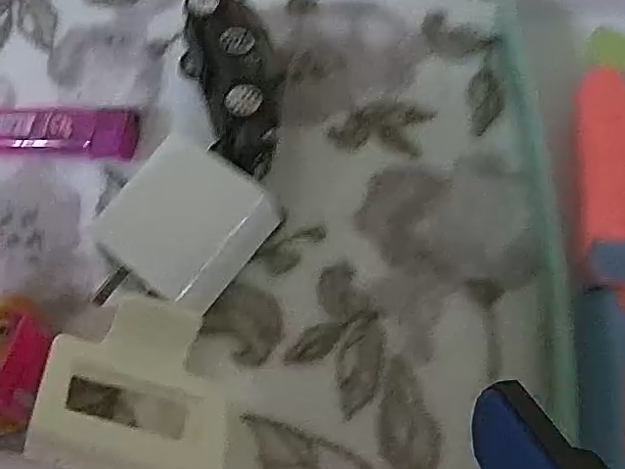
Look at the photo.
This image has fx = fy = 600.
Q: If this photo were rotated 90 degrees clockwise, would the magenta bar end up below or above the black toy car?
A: above
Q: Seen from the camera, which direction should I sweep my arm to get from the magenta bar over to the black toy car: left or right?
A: right
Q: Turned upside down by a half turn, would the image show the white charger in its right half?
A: yes
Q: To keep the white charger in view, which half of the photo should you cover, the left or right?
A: right
